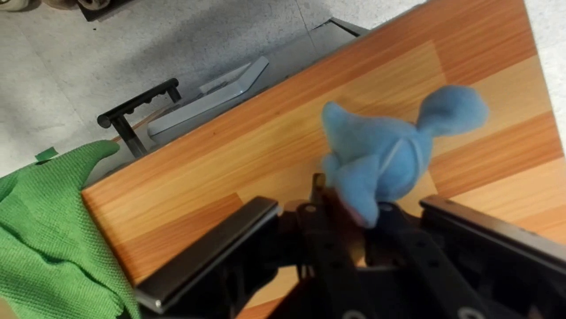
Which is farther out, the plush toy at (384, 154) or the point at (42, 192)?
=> The point at (42, 192)
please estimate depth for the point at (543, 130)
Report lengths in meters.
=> Approx. 0.166 m
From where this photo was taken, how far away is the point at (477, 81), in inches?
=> Approx. 6.3 in
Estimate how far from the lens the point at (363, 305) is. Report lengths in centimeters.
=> Approx. 7.2 cm
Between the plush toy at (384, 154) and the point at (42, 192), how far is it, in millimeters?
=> Approx. 224 mm
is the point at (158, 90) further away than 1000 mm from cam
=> Nope
